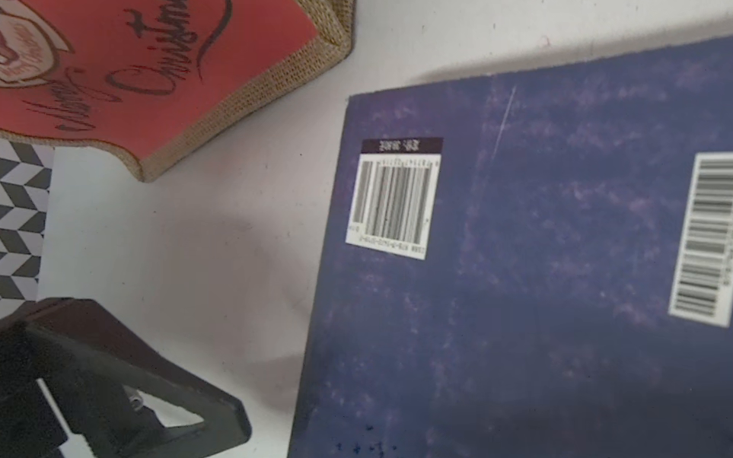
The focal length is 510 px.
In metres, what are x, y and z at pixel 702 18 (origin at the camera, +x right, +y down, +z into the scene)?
(0.076, -0.045, 0.104)

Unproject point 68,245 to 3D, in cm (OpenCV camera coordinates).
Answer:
(-25.1, 1.7, 53.5)

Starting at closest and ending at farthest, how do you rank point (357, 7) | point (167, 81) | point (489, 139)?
point (489, 139) → point (357, 7) → point (167, 81)

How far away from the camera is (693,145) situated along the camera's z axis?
77 millimetres

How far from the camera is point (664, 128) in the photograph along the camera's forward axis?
0.267ft

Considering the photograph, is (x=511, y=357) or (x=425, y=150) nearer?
(x=511, y=357)

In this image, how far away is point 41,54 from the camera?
10.13 inches

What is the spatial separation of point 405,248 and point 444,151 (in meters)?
0.026

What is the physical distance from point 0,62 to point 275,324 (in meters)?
0.151

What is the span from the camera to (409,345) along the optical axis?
0.418 feet

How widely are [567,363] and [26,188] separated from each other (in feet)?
2.444

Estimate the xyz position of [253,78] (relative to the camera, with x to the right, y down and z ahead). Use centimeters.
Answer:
(-4.6, -6.2, 25.5)

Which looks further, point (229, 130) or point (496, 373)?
point (229, 130)

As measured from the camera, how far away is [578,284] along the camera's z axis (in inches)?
3.57

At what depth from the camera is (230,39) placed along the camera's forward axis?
0.234m

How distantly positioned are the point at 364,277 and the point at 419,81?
7.2 cm

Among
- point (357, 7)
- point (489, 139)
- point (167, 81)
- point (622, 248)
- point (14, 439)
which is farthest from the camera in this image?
point (167, 81)

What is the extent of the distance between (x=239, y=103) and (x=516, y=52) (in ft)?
0.527

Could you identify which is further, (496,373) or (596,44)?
(596,44)

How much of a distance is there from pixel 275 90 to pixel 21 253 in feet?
1.864

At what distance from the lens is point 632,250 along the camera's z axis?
0.082m

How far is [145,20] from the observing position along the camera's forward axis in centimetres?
22.9

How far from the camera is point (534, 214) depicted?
0.103 m
